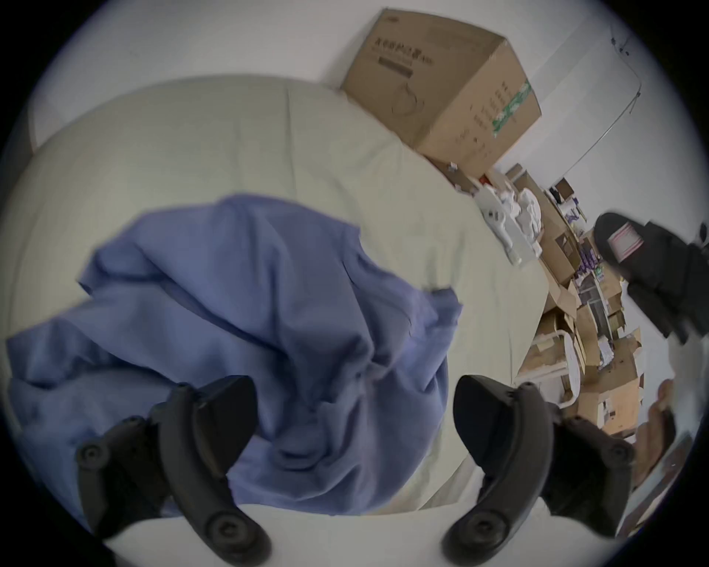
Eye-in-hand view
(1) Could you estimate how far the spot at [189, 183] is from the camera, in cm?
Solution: 17.8 centimetres.
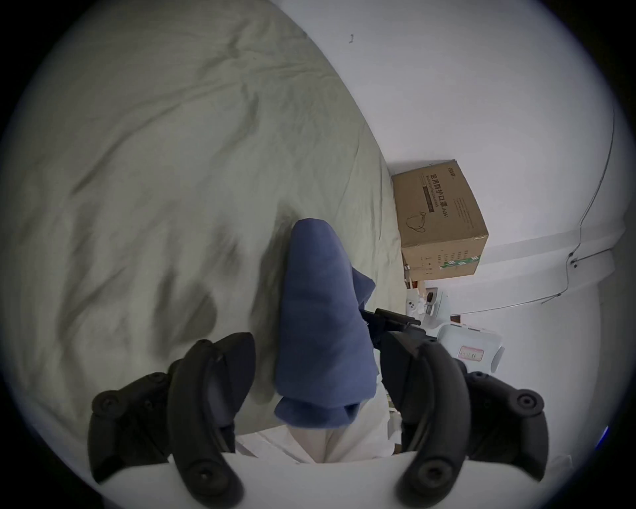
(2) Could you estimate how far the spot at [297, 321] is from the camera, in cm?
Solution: 14.6 centimetres.
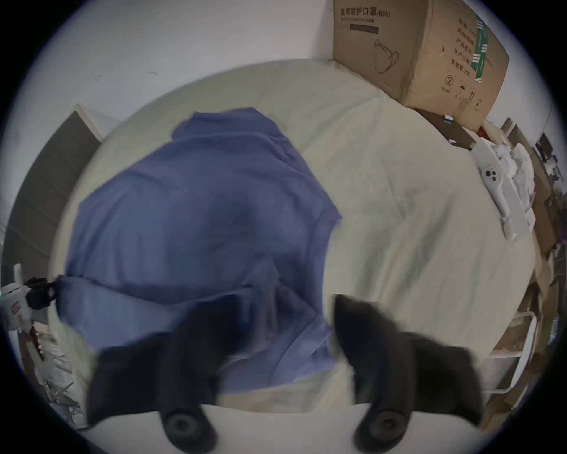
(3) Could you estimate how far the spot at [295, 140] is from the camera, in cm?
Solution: 22.8 centimetres.
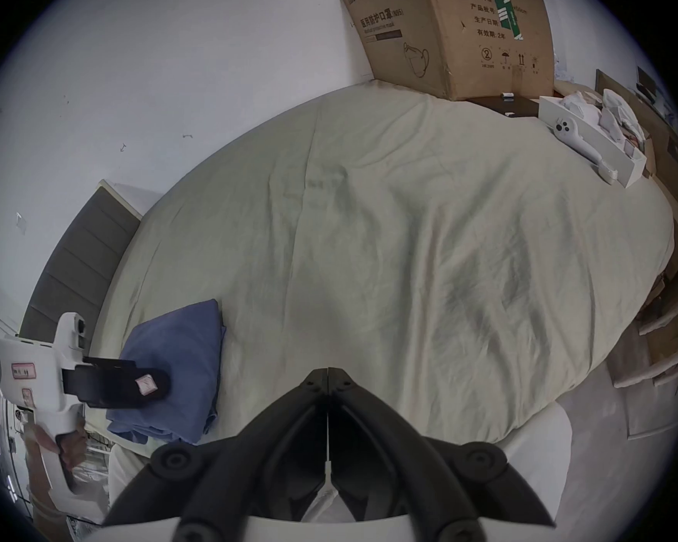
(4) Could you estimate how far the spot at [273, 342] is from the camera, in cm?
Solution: 21.1 centimetres.
